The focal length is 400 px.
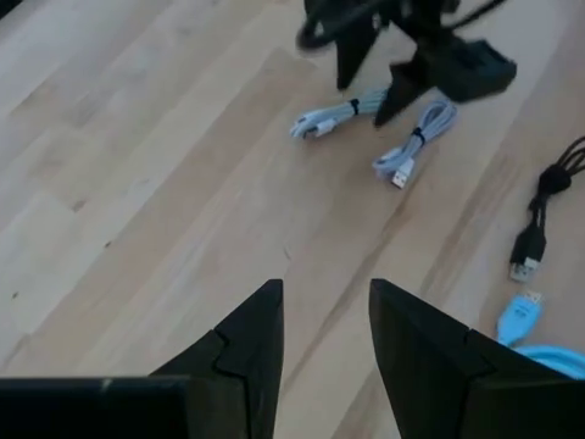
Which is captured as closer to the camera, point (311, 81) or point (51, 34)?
point (311, 81)

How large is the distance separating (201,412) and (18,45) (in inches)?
20.88

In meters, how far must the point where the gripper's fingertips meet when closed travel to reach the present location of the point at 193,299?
0.23

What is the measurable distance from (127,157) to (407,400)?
35.1 cm

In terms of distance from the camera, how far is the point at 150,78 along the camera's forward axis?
0.40 metres

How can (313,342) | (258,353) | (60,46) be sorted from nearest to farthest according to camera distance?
1. (258,353)
2. (313,342)
3. (60,46)

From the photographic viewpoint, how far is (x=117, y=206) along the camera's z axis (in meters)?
0.35

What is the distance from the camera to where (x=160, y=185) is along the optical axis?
354 mm

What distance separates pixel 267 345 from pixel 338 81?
1.033 ft

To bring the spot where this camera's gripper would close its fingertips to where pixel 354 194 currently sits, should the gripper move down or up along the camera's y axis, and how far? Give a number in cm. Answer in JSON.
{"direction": "up", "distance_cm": 4.2}

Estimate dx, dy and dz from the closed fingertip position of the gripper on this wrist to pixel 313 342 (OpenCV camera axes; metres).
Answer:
(0.007, 0.073, 0.189)

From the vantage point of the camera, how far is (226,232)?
33.5cm

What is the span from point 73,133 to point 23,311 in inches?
6.77

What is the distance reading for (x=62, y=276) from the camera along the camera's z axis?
326 millimetres

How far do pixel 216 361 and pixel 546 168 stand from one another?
36.9 centimetres

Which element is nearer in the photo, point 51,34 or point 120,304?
point 120,304

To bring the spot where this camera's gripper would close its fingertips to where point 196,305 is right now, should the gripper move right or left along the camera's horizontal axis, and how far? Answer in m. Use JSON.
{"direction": "left", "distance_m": 0.085}

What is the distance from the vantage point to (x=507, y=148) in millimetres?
351

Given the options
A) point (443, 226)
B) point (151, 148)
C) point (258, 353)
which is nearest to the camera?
point (258, 353)

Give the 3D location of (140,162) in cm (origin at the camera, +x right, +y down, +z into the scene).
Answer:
(-14.1, -5.3, 36.5)

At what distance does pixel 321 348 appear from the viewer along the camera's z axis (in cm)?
29.6

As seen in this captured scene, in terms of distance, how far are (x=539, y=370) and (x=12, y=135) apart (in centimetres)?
46.3

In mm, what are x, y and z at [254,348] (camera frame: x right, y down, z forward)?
(-7, 22, 67)

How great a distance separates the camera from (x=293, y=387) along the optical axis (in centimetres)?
28.7

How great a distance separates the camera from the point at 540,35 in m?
0.39

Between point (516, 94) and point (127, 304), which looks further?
point (516, 94)

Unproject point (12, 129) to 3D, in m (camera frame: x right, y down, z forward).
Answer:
(-0.279, -0.089, 0.386)
